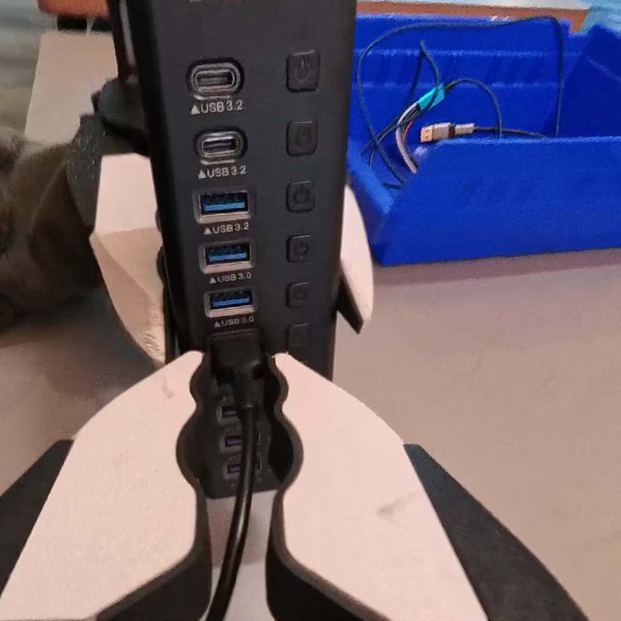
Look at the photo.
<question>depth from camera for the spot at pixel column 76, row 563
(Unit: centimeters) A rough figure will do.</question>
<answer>The spot at pixel column 76, row 563 appears at a camera distance of 6 centimeters.</answer>
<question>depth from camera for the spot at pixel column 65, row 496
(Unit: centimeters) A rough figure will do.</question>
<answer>The spot at pixel column 65, row 496 appears at a camera distance of 7 centimeters.</answer>
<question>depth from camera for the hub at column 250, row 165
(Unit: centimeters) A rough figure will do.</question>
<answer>The hub at column 250, row 165 appears at a camera distance of 12 centimeters.</answer>
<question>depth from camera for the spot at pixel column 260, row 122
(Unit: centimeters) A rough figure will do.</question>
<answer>The spot at pixel column 260, row 122 appears at a camera distance of 12 centimeters.</answer>
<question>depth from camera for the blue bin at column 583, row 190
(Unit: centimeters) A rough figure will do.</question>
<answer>The blue bin at column 583, row 190 appears at a camera distance of 39 centimeters.</answer>
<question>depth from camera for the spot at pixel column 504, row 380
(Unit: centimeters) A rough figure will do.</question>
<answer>The spot at pixel column 504, row 380 appears at a camera distance of 33 centimeters.</answer>
